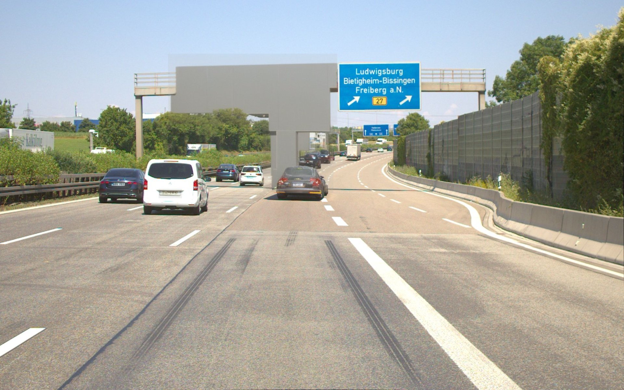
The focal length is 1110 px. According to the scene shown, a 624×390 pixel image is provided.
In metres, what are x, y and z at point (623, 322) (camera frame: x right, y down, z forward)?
(3.34, 1.39, 11.86)

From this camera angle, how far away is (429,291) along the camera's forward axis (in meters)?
14.7

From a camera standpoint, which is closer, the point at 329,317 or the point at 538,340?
the point at 538,340

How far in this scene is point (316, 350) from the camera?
9.74 m

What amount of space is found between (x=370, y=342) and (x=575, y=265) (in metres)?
10.0

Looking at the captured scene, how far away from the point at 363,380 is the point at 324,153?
154ft

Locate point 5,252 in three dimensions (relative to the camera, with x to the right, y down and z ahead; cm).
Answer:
(-566, 112, 2068)

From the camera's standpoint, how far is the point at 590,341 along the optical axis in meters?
10.4

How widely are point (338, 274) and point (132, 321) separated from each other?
19.7 feet

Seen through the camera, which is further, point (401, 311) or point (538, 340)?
point (401, 311)

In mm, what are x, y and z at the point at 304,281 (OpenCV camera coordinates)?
(-73, 1277, 15764)

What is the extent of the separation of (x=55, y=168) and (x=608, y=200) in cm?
2728

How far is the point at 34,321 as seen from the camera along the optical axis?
442 inches

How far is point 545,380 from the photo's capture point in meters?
8.38

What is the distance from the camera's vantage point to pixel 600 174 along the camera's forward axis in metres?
27.0

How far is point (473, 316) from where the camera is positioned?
39.7ft

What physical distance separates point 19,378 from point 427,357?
333 cm

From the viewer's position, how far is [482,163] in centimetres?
7825

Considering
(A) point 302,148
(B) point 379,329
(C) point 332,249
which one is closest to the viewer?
(B) point 379,329

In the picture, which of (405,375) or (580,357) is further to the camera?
(580,357)

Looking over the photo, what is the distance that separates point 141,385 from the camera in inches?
315

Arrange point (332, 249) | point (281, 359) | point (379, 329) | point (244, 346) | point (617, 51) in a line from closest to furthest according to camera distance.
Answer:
point (281, 359), point (244, 346), point (379, 329), point (332, 249), point (617, 51)

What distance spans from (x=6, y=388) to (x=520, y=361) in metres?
4.16
